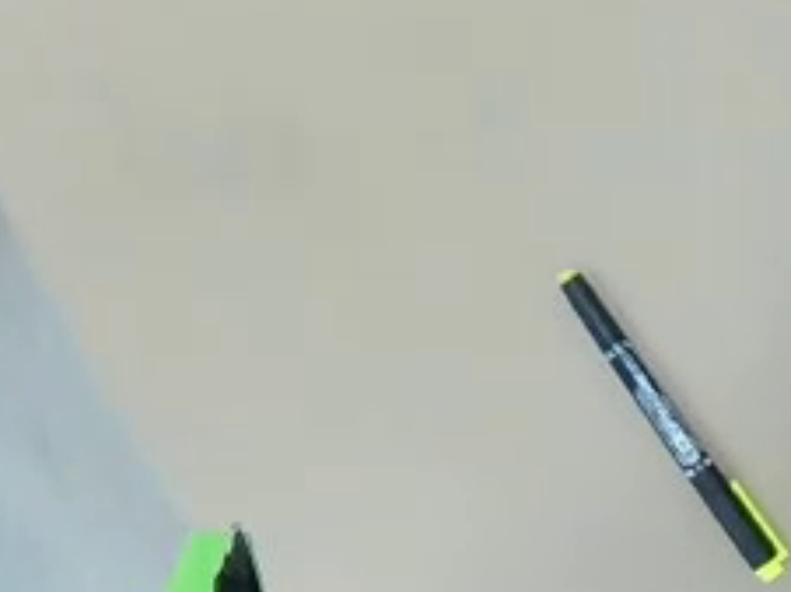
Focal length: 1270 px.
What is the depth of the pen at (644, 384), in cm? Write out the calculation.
Actual size ≈ 13.4 cm
Opposite edges: (567, 275), (778, 571)
Size in the image = √((778 − 567)² + (571 − 275)²) = 364 px
Depth = focal length × actual size ÷ size in the image = 1270 × 13.4 ÷ 364 = 46.8 cm
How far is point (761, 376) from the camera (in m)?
0.44
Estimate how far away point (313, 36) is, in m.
0.52
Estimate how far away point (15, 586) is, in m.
1.80
